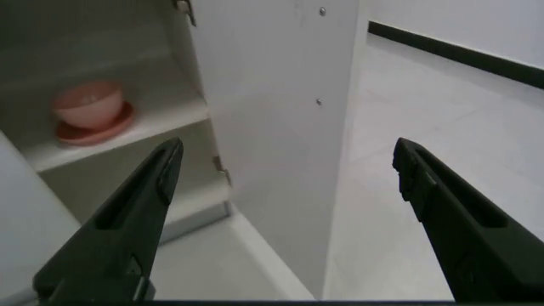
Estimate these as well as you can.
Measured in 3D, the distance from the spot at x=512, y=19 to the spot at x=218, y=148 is one hundred fifty-one centimetres.
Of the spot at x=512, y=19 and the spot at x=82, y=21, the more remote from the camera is the spot at x=512, y=19.
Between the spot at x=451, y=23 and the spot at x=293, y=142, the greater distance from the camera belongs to the spot at x=451, y=23.
